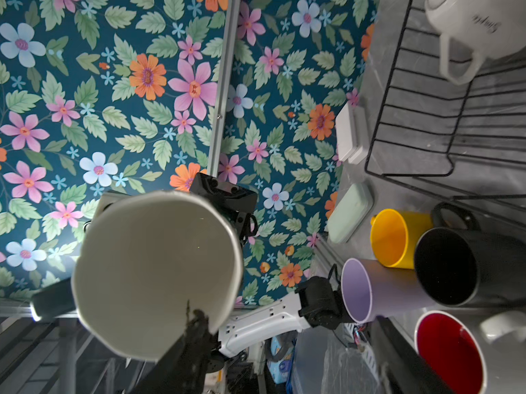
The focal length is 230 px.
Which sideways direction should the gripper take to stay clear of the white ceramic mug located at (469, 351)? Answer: left
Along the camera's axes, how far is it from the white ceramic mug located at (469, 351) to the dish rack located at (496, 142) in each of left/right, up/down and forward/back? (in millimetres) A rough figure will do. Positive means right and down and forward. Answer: 47, -253, 13
